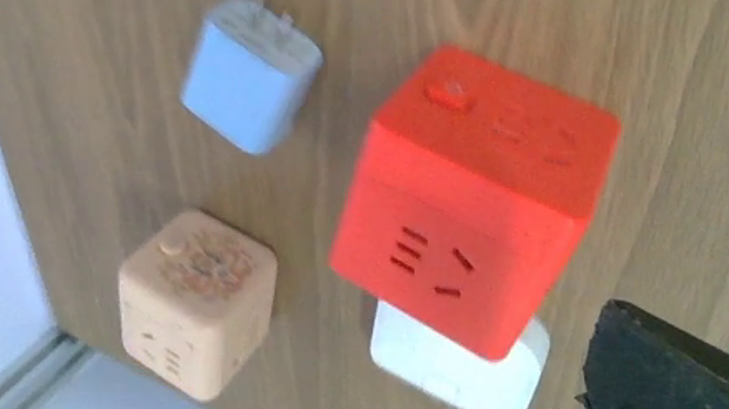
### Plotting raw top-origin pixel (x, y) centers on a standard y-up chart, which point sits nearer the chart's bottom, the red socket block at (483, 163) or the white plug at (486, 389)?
The red socket block

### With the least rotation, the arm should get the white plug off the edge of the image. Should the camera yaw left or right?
Left

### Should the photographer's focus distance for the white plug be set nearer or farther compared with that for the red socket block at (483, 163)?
Farther

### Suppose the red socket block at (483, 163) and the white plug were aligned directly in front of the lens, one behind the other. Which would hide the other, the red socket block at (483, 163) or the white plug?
The red socket block

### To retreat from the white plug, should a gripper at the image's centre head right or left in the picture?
Left

